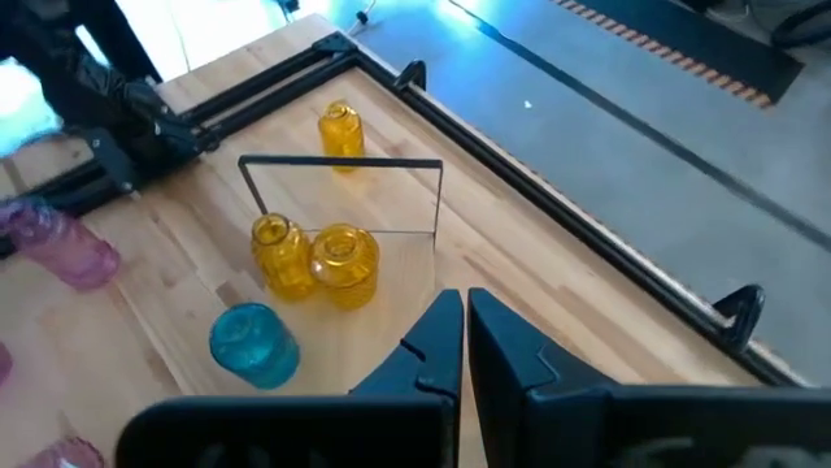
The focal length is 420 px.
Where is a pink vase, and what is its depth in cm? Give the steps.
Location: (49, 235)
Opposite edges: (41, 264), (71, 219)
Span in pixels = √((71 − 41)² + (264 − 219)²) = 54 px
Real span ≈ 6.1 cm
Distance from the camera = focal length × real span ÷ span in pixels = 420 × 6.1 ÷ 54 = 47.4 cm
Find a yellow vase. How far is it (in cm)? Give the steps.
Location: (344, 246)
Opposite edges: (312, 266), (378, 266)
Span in pixels = 378 − 312 = 66 px
Real span ≈ 6.6 cm
Distance from the camera = focal length × real span ÷ span in pixels = 420 × 6.6 ÷ 66 = 42.0 cm
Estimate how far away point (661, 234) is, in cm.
161.4
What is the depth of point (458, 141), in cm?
66.7
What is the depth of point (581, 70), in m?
2.089
